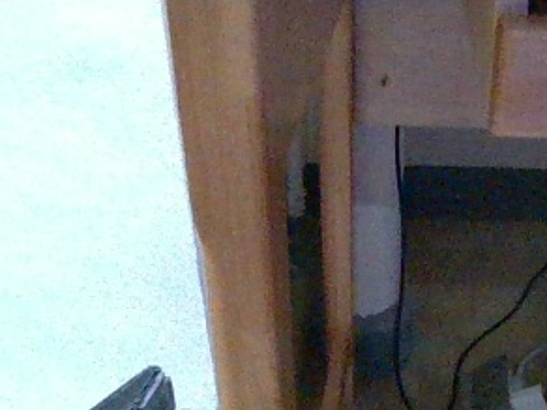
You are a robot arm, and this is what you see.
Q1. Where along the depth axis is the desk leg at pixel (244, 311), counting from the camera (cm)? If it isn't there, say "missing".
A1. 40 cm

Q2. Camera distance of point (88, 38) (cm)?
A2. 65 cm

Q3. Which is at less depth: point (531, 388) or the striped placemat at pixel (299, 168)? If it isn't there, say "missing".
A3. missing

